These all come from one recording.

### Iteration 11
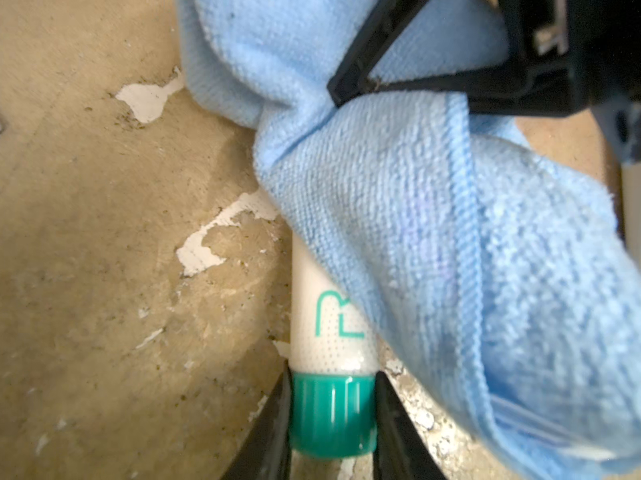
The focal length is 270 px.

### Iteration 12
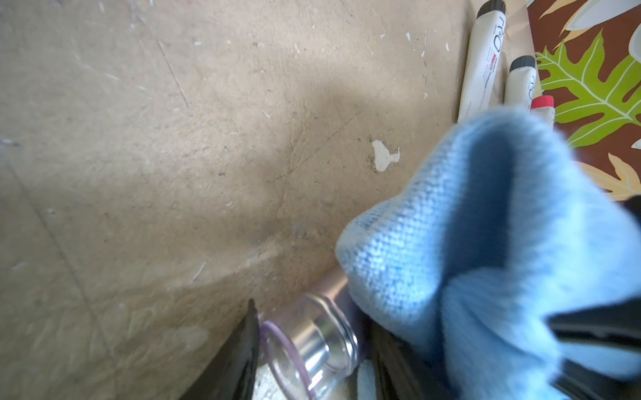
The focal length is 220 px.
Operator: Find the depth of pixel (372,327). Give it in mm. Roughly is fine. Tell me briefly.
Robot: About 85 mm from the camera.
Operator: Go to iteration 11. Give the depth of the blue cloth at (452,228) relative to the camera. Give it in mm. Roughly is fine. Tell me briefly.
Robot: Estimated at 60 mm.
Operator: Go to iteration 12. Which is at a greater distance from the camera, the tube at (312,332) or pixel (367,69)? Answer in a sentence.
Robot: Pixel (367,69) is the more distant one.
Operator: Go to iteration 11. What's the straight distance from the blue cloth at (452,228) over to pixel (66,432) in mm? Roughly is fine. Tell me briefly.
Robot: Around 136 mm.
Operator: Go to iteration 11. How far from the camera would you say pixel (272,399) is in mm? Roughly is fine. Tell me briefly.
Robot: Estimated at 77 mm.
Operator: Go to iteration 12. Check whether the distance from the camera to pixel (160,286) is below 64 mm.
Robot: nope
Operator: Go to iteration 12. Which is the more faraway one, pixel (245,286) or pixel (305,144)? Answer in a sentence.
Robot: That's pixel (305,144).
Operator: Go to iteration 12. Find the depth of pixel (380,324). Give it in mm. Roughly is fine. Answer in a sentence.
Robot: I'd say 79 mm.
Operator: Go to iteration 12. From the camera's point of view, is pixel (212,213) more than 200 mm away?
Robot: nope
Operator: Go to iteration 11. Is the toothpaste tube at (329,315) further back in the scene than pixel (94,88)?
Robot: nope
